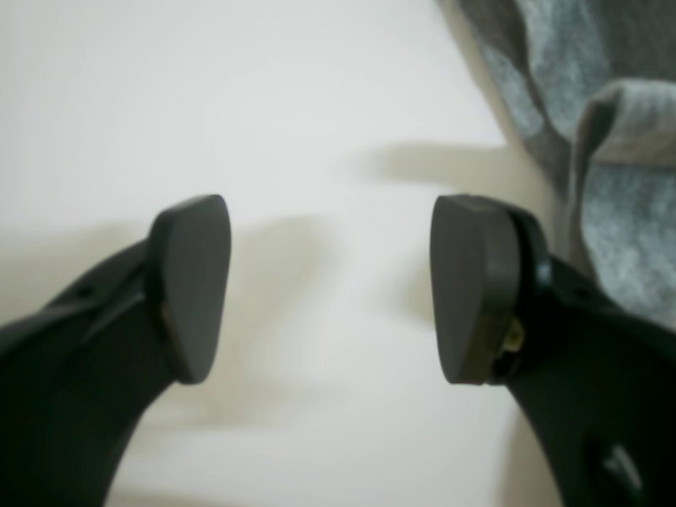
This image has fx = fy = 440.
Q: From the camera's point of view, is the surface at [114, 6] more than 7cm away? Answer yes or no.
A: Yes
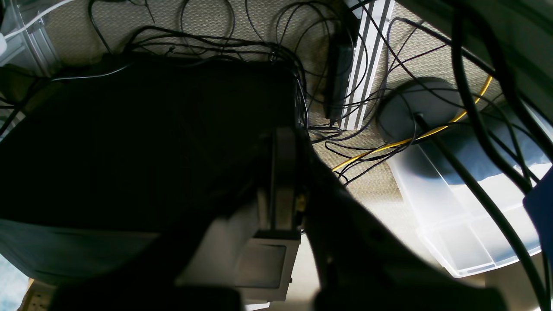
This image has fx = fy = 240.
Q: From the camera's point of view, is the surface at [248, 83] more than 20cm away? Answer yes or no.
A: Yes
